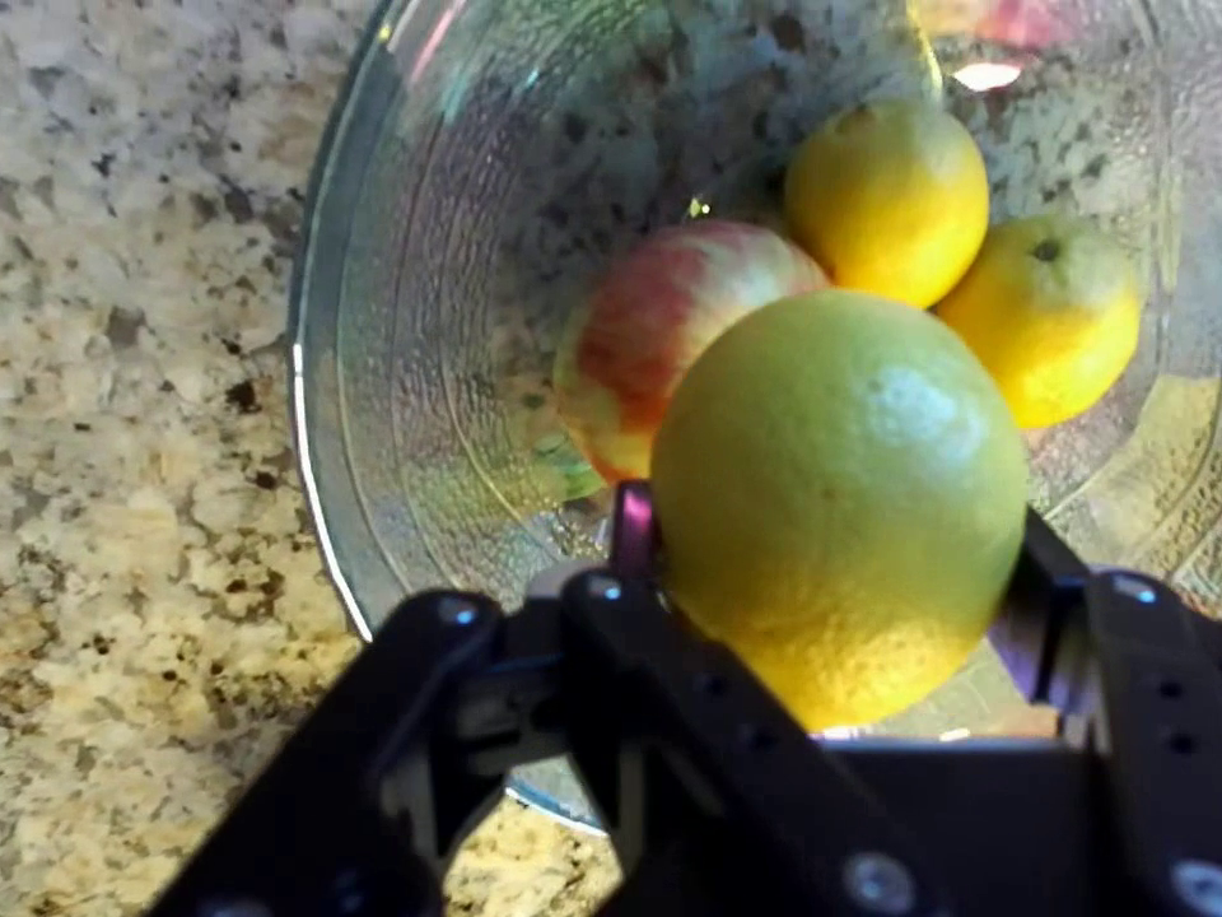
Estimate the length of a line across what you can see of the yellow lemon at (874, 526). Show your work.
Physical span ≈ 5.6 cm
Edges: (696, 360), (984, 628)
Span in pixels = √((984 − 696)² + (628 − 360)²) = 393 px
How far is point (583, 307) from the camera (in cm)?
24.5
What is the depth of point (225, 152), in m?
0.257
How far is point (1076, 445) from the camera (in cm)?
33.9
